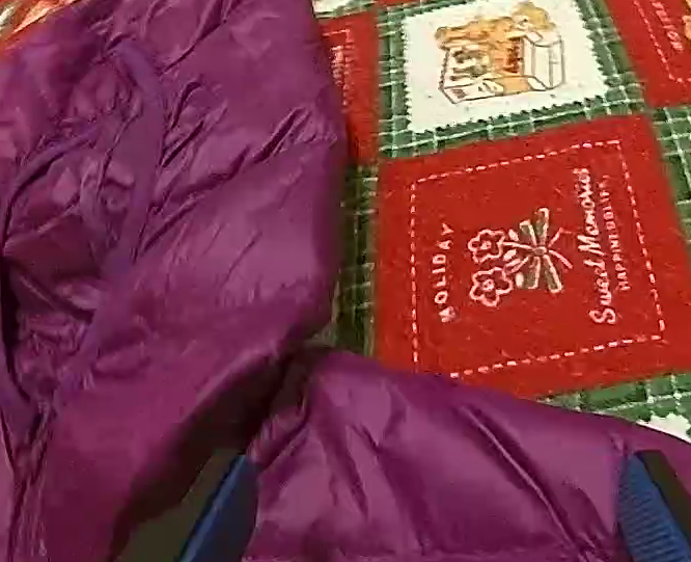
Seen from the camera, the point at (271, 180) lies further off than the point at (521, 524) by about 6.1 cm.
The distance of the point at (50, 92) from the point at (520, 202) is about 20.1 cm.
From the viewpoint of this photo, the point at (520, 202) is 18.9 cm away.
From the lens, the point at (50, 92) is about 24.9 cm away.
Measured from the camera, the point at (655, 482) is 8.8 cm away.
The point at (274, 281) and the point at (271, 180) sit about 3.3 cm from each other.
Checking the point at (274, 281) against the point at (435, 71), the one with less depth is the point at (274, 281).
